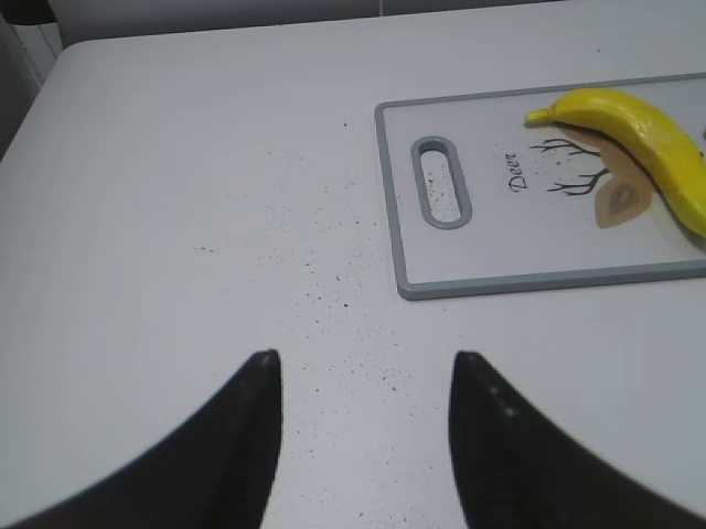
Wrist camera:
Which is more close to camera, the spot at column 472, row 463 or the spot at column 522, row 280? Reply in plain English.
The spot at column 472, row 463 is closer to the camera.
Has the spot at column 576, row 73 got more than 41 in of space between it and the camera? Return a boolean.
False
How far from the camera would you say the spot at column 537, row 427 is? Reply in plain English.
Estimated at 3.4 in.
